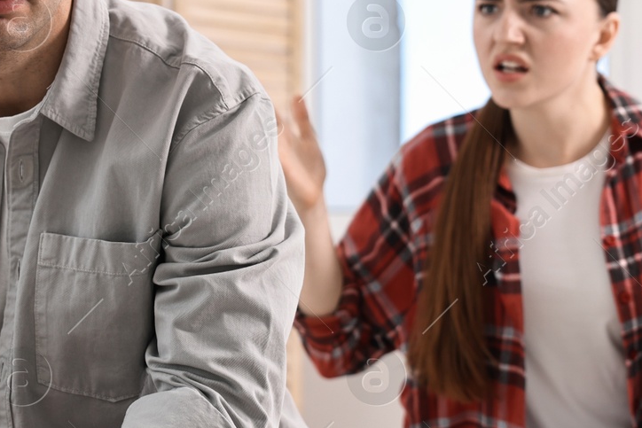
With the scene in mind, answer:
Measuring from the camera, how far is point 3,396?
3.94 ft

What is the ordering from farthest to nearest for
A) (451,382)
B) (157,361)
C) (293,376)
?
(293,376), (451,382), (157,361)

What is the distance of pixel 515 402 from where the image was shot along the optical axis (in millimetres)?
1751

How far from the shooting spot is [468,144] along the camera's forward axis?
6.13 feet

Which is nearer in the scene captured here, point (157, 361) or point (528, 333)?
point (157, 361)

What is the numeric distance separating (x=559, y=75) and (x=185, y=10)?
1.37 meters

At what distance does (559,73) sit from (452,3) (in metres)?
1.49

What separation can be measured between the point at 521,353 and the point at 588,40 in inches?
18.7

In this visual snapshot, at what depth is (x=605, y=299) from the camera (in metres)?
1.78

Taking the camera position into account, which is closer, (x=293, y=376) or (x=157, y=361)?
(x=157, y=361)

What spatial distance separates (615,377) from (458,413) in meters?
0.23

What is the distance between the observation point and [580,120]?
6.11 feet

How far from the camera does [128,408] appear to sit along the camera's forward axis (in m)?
1.17

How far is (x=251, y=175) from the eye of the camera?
121 centimetres

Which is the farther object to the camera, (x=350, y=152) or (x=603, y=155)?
(x=350, y=152)

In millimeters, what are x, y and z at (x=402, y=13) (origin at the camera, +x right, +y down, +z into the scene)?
(219, -546, 3362)

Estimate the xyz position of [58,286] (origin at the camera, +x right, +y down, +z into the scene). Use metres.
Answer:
(-0.26, 0.07, 1.21)

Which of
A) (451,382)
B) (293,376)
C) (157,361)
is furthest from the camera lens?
(293,376)

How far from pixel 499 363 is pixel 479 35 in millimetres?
487

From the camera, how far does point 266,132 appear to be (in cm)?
126

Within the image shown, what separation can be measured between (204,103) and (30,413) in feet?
1.18

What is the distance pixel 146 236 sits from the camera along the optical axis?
3.97 ft

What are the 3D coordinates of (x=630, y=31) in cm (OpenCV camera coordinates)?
(72, -43, 294)
